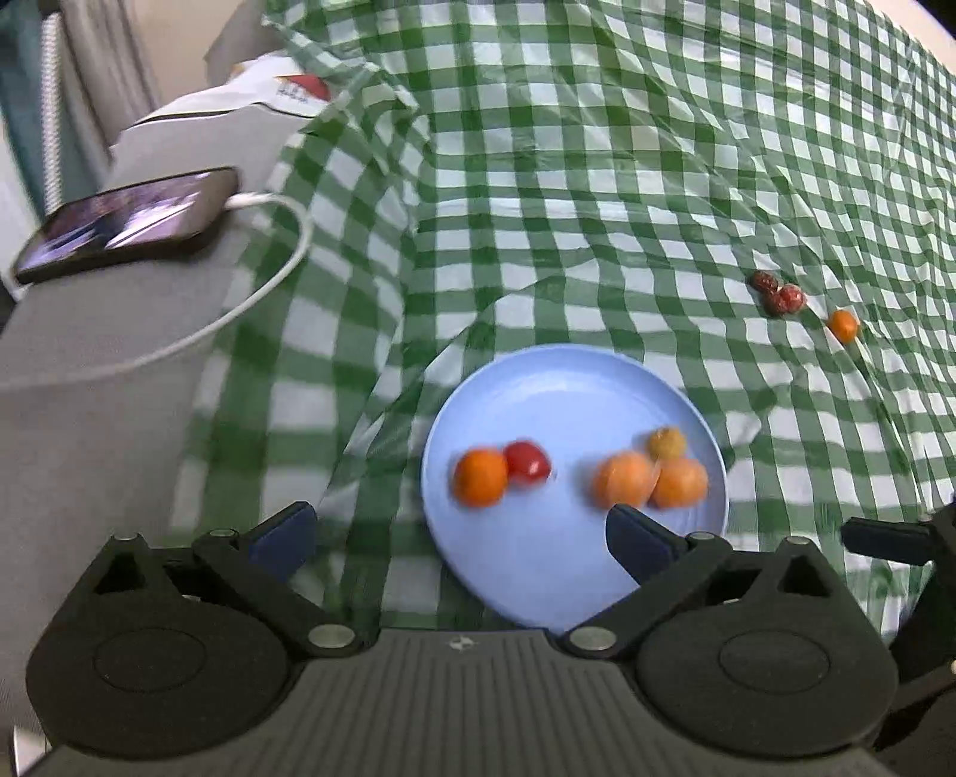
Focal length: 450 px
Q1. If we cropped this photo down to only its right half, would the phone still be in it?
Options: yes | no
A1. no

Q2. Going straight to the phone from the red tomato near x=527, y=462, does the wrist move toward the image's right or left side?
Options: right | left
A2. left

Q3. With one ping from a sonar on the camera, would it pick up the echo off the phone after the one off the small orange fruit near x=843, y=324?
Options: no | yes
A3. no

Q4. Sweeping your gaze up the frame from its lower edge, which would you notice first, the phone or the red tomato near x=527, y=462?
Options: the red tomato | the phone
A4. the red tomato

